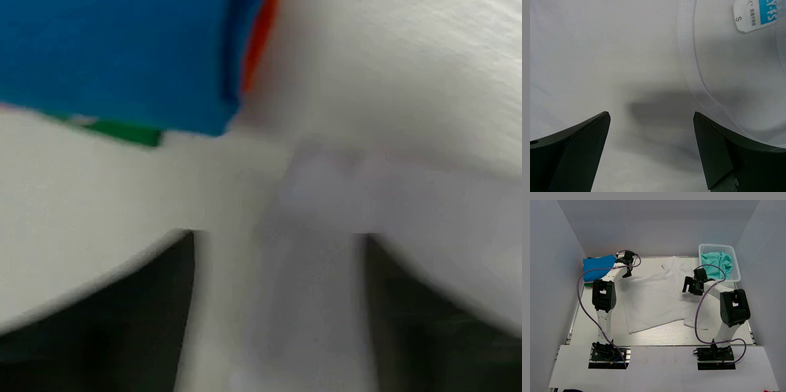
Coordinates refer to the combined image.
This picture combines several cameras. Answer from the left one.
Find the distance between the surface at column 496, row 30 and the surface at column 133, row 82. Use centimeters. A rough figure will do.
Close to 12 cm.
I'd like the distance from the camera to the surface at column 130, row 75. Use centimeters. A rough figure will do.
About 13 cm.
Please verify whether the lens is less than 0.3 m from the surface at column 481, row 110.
Yes.
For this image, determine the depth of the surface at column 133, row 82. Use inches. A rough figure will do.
Somewhere near 5 in.
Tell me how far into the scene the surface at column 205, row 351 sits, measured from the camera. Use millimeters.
Roughly 241 mm.
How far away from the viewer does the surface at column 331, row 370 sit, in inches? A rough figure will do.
Maybe 9 in.
